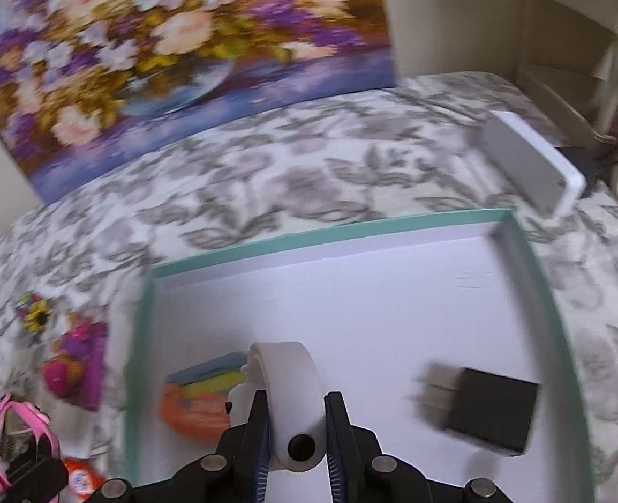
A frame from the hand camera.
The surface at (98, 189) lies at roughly 0.40 meters from the camera.
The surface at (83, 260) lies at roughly 0.31 meters from the camera.
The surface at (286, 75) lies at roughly 0.37 meters from the camera.
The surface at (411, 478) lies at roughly 0.06 meters from the camera.
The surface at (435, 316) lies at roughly 0.21 meters from the camera.
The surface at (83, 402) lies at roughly 0.20 meters from the camera.
